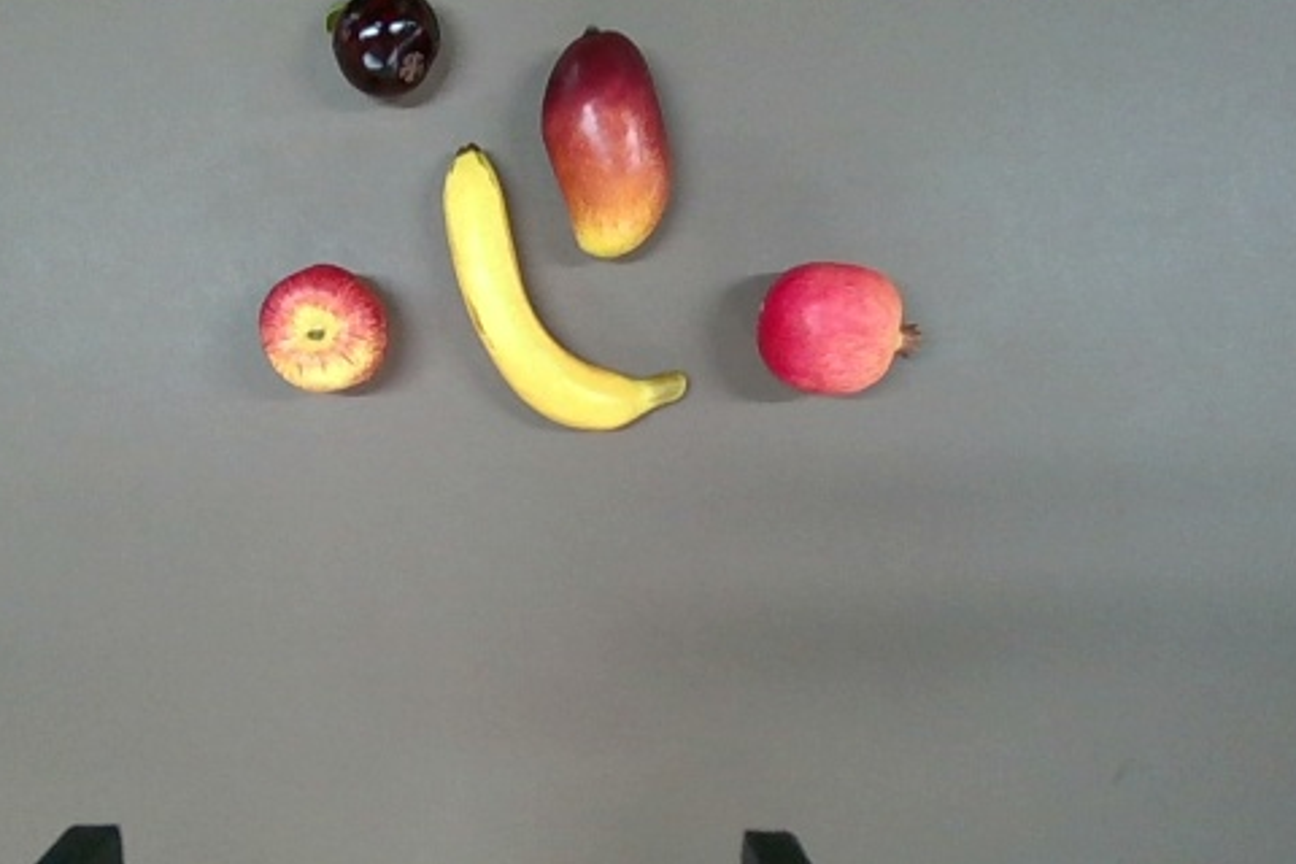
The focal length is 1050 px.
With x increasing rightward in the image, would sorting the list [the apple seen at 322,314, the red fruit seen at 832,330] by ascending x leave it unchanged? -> yes
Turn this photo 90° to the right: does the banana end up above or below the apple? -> below
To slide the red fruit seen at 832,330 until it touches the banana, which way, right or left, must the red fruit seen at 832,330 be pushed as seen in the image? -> left
